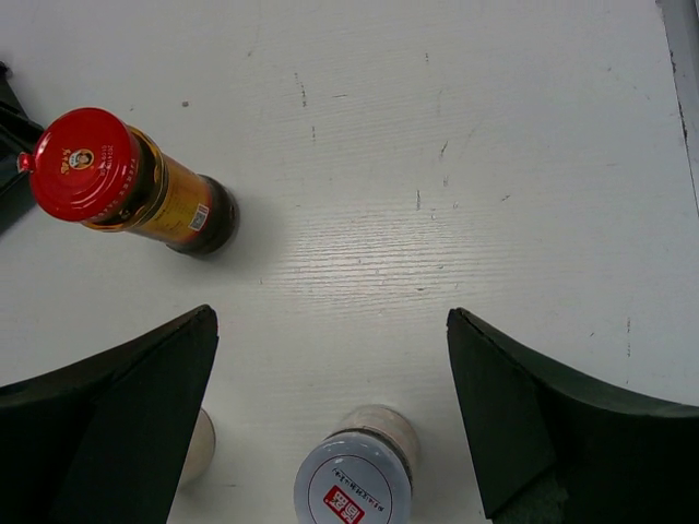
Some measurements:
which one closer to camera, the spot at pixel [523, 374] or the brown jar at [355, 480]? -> It looks like the spot at pixel [523, 374] is nearer.
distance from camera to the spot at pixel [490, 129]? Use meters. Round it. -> Around 0.32 m.
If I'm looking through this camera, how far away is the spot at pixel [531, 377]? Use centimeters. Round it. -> It's 9 cm away.
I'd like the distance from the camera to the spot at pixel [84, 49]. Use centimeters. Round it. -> About 41 cm.
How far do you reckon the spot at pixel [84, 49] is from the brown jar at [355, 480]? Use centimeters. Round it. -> About 46 cm, straight-line.
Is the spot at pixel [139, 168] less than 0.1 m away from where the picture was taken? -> No.
